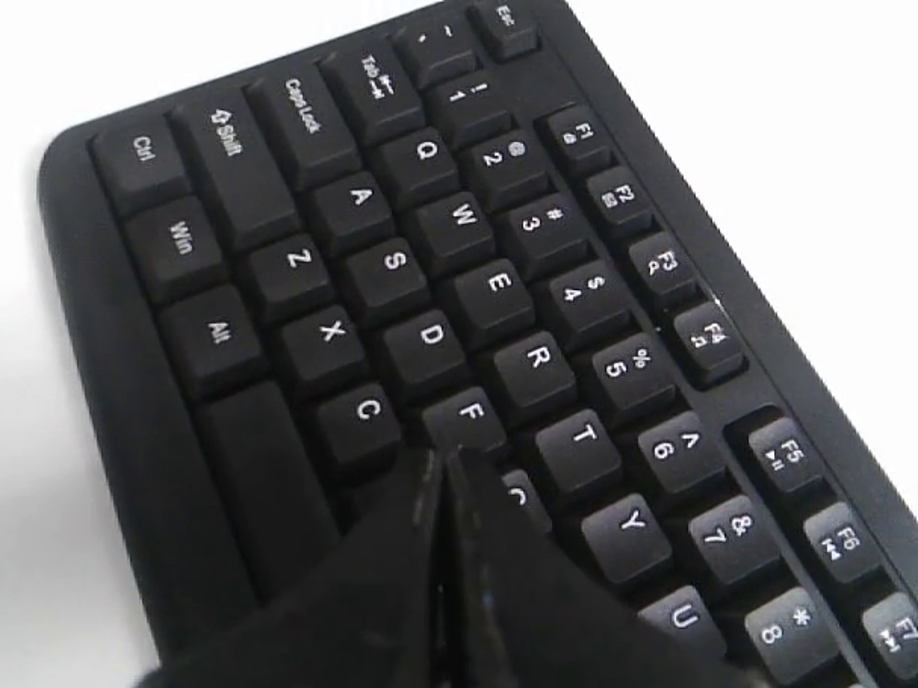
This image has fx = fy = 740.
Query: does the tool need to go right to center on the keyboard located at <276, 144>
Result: Nope
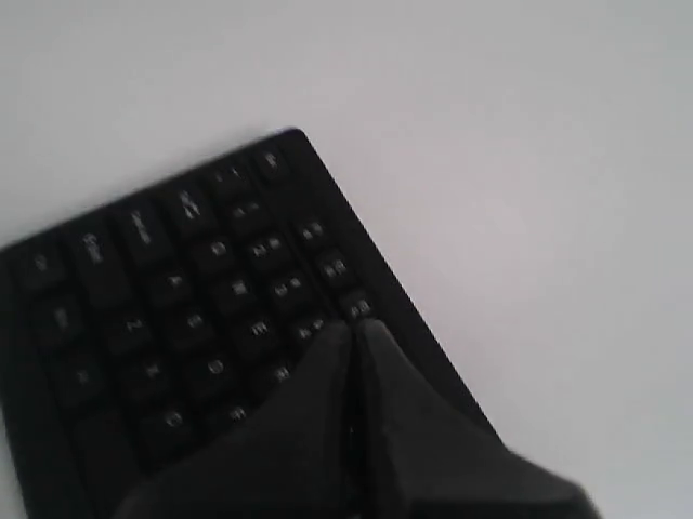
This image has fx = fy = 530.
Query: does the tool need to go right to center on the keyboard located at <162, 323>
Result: Nope
